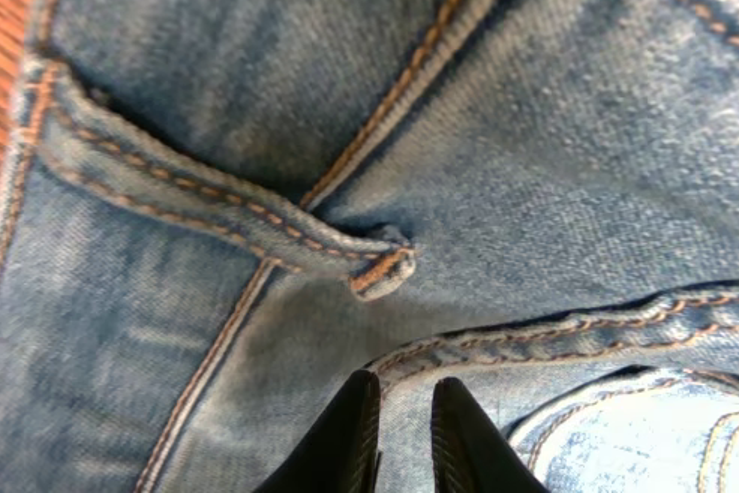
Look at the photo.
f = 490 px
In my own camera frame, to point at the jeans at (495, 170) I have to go up.
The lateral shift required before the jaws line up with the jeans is 2.3 centimeters right.
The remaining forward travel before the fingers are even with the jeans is 4.8 centimeters.
